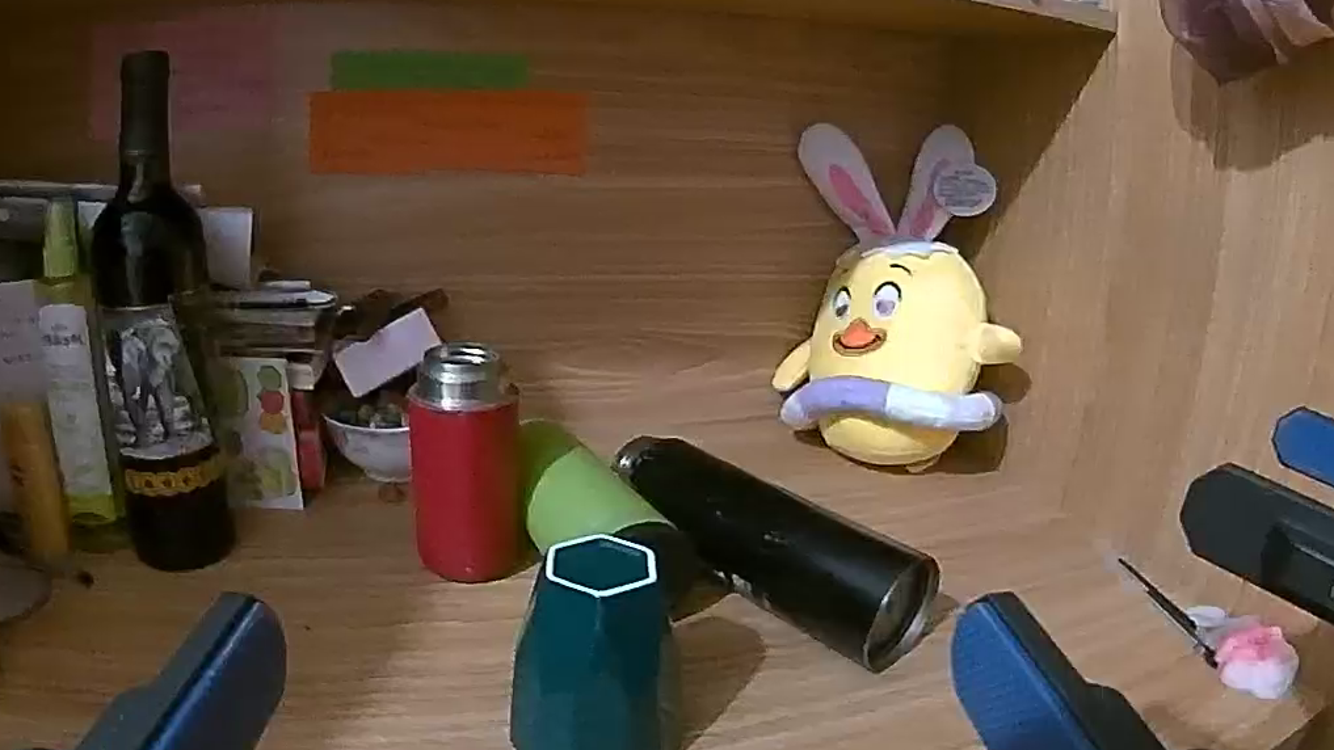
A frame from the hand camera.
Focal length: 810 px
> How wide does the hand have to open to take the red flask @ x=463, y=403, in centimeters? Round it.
6cm.
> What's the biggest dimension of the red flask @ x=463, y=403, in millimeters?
134mm.
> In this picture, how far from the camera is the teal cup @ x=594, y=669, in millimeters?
286mm.
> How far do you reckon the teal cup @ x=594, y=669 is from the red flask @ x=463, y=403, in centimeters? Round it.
18cm.
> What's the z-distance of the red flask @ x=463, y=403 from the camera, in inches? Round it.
16in.
